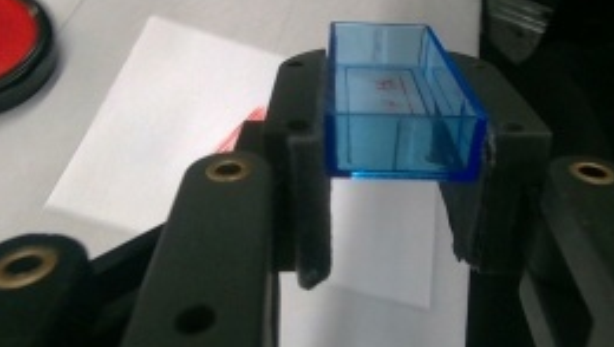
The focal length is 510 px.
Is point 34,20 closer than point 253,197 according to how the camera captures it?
No

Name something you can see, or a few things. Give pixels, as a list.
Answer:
- clear blue cap (395,102)

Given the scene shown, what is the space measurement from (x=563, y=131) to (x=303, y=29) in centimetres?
15.1

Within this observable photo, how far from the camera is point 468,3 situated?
1.002 feet

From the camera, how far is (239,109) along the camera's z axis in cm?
23.2

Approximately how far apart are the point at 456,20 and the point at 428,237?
5.74 inches

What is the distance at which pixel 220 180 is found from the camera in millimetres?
77

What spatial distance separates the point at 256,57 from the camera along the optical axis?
0.248m

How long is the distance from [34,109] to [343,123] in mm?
171

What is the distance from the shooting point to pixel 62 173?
20.1cm

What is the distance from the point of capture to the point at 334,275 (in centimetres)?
20.2

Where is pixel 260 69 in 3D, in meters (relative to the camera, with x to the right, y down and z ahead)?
(-0.022, -0.050, 0.245)

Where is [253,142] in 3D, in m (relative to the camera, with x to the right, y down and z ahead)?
(-0.009, -0.006, 0.094)

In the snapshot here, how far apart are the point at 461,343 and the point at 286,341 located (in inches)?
2.70

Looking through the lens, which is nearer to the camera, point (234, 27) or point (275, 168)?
point (275, 168)

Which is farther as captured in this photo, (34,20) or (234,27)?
(234,27)

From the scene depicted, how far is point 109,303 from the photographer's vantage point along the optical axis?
0.233 ft

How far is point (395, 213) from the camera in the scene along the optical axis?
222 millimetres
